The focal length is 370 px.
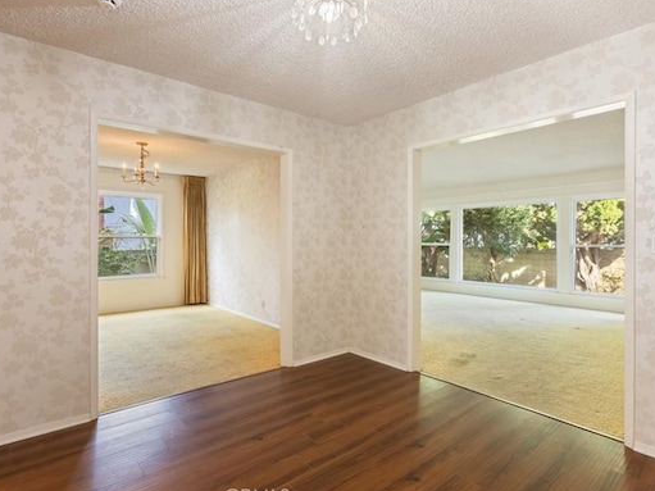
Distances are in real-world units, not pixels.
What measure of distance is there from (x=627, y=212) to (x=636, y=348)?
2.62 feet

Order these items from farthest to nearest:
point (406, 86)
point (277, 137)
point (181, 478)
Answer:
point (277, 137) > point (406, 86) > point (181, 478)

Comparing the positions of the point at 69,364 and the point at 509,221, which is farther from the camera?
the point at 509,221

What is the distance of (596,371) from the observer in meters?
3.41

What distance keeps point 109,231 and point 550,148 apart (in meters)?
7.00

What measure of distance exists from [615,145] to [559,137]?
937mm

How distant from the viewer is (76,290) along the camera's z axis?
252cm

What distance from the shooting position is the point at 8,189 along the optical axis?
2272 mm

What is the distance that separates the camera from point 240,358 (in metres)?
3.88

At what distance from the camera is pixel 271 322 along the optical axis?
537 centimetres

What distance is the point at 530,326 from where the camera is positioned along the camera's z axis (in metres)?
5.19

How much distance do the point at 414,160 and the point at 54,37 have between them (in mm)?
2789

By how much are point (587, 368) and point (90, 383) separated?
13.6 feet

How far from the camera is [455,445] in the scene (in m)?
2.25

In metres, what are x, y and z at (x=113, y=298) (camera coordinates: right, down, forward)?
(-3.57, 0.87, 6.31)

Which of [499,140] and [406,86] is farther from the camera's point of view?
[499,140]

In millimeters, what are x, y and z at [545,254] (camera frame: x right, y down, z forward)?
(4324, 170, 7326)

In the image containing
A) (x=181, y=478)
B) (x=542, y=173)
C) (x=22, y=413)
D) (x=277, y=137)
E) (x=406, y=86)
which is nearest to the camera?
(x=181, y=478)

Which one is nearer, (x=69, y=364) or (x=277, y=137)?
(x=69, y=364)

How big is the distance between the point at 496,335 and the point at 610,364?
1285 mm

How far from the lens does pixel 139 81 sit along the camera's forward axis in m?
2.73

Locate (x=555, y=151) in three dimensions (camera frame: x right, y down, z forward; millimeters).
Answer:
(3239, -1332, 5195)

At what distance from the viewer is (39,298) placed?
239 centimetres
